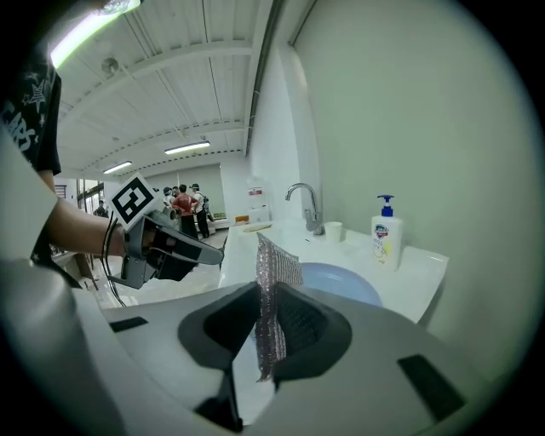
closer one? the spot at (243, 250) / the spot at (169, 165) The spot at (243, 250).
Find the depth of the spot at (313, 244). 0.534 m.
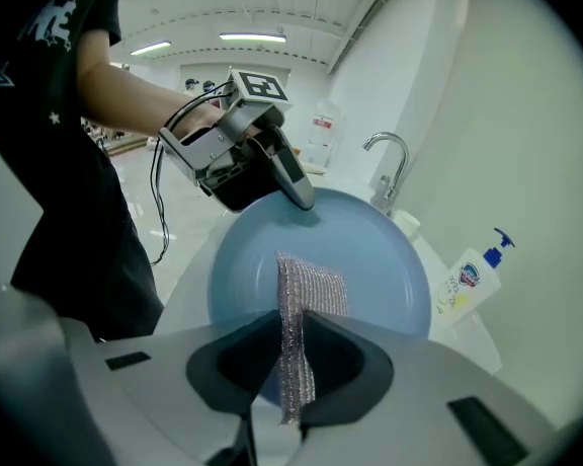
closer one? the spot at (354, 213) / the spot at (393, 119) The spot at (354, 213).
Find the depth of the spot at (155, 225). 1.293 m.
